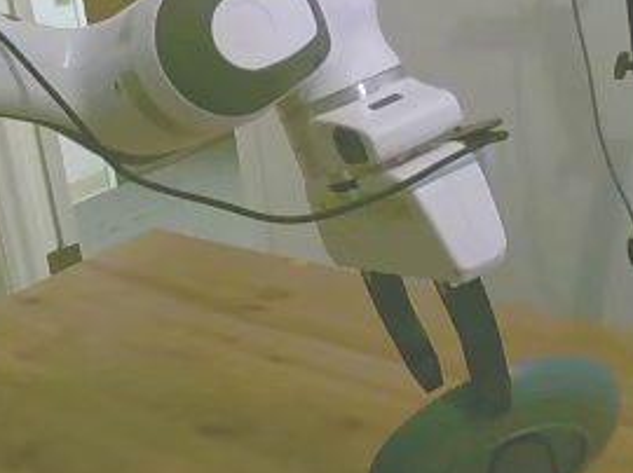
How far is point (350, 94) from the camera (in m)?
0.558
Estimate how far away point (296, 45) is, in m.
0.517
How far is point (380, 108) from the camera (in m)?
0.543
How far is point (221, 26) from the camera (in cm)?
49.7
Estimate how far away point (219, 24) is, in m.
0.496
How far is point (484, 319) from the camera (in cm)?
55.7
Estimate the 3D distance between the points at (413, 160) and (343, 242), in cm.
15.1
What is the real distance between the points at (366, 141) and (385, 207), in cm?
6.9
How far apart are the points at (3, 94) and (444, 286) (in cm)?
28.7
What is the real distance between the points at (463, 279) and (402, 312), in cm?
11.0
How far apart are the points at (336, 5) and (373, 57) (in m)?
0.040
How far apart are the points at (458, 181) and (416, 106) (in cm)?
5.0
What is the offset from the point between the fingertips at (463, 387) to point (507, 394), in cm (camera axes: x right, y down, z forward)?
1.9, -0.8, -4.3
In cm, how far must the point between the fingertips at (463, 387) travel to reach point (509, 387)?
4.9
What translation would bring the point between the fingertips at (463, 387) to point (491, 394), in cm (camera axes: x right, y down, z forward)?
0.8, -0.9, -4.8
